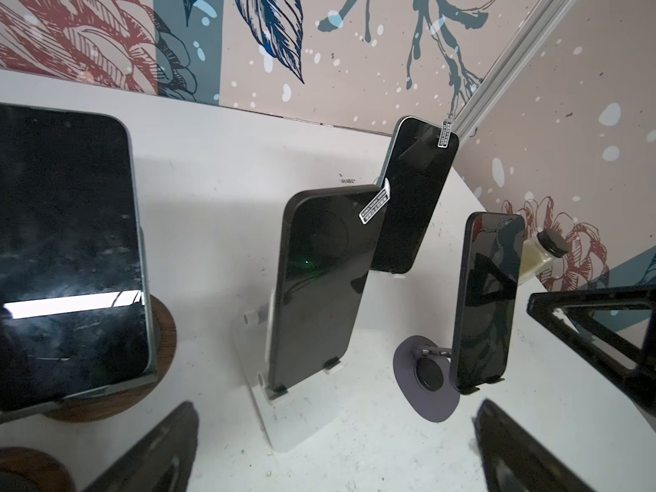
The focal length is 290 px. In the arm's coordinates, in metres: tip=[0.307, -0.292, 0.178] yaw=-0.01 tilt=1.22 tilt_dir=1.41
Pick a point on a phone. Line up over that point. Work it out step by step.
Phone: pixel (316, 288)
Spot straight below the gripper: (241, 474)
Error right in the image ≈ 0.009 m
Error up in the image ≈ 0.078 m
Image right, in the arm's axes = (cos(yaw), sin(yaw)) = (cos(-0.01), sin(-0.01)) = (1.000, -0.010)
Image up, in the arm's axes = (-sin(yaw), cos(yaw)) = (0.010, 1.000)
Move = error right * image right + error up * image up = 0.009 * (1.000, -0.010) + 0.078 * (0.010, 1.000) = (0.010, 0.078) m
New position = tip + move = (0.307, -0.292) + (0.010, 0.078) = (0.317, -0.214) m
Length of the move = sqrt(0.010^2 + 0.078^2) = 0.079 m
Lined up already (within 0.02 m)? 0.079 >= 0.02, so no
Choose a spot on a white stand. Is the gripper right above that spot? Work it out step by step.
White stand: pixel (295, 420)
Spot straight below the gripper: (241, 474)
Error right in the image ≈ 0.036 m
Error up in the image ≈ 0.034 m
Image right, in the arm's axes = (cos(yaw), sin(yaw)) = (cos(-0.01), sin(-0.01)) = (1.000, -0.010)
Image up, in the arm's axes = (-sin(yaw), cos(yaw)) = (0.010, 1.000)
Move = error right * image right + error up * image up = 0.036 * (1.000, -0.010) + 0.034 * (0.010, 1.000) = (0.036, 0.034) m
New position = tip + move = (0.307, -0.292) + (0.036, 0.034) = (0.343, -0.258) m
Length of the move = sqrt(0.036^2 + 0.034^2) = 0.050 m
Lined up (within 0.02 m)? 0.050 >= 0.02, so no
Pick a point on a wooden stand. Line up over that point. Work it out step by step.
Wooden stand: pixel (164, 336)
Spot straight below the gripper: (241, 474)
Error right in the image ≈ -0.080 m
Error up in the image ≈ 0.082 m
Image right, in the arm's axes = (cos(yaw), sin(yaw)) = (cos(-0.01), sin(-0.01)) = (1.000, -0.010)
Image up, in the arm's axes = (-sin(yaw), cos(yaw)) = (0.010, 1.000)
Move = error right * image right + error up * image up = -0.080 * (1.000, -0.010) + 0.082 * (0.010, 1.000) = (-0.079, 0.083) m
New position = tip + move = (0.307, -0.292) + (-0.079, 0.083) = (0.228, -0.209) m
Length of the move = sqrt((-0.079)^2 + 0.083^2) = 0.115 m
Lined up already (within 0.02 m)? 0.115 >= 0.02, so no
